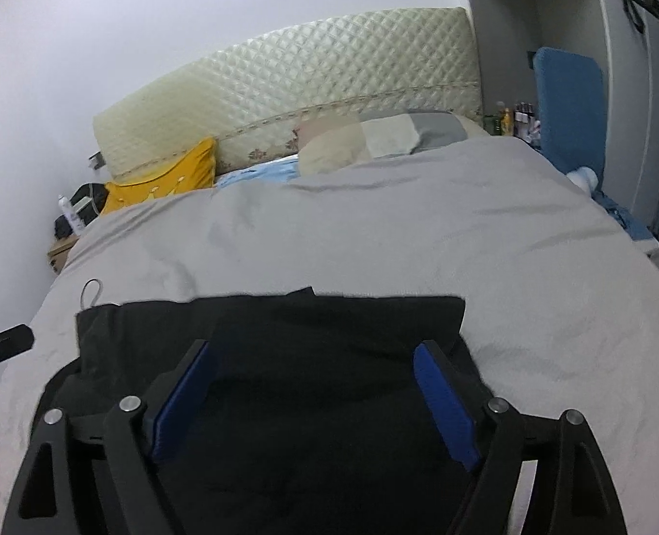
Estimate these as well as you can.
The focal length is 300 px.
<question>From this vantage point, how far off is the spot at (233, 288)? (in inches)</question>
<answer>around 21.4 inches</answer>
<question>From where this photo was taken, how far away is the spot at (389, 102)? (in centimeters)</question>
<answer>around 100.2 centimeters</answer>
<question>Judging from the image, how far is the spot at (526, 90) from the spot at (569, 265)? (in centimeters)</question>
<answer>around 106.9 centimeters</answer>
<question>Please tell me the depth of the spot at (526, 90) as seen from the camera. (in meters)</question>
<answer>around 0.931 meters</answer>
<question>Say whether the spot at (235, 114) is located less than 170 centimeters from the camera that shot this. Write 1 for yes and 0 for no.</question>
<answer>1</answer>
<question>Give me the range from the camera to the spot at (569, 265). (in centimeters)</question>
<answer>around 38.1 centimeters</answer>
